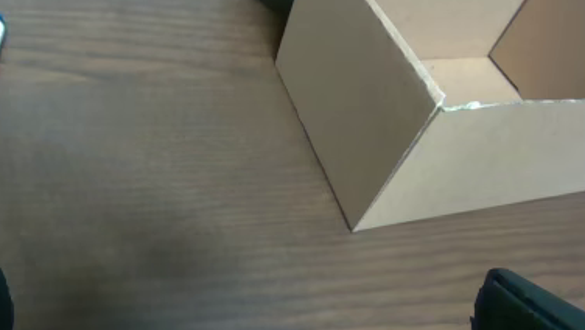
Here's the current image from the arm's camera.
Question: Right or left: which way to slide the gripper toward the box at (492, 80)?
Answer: Right.

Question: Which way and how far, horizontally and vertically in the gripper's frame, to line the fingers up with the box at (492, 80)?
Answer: 0.196 m right, then 0.072 m down.

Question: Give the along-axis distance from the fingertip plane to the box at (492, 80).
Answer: 0.291 m.

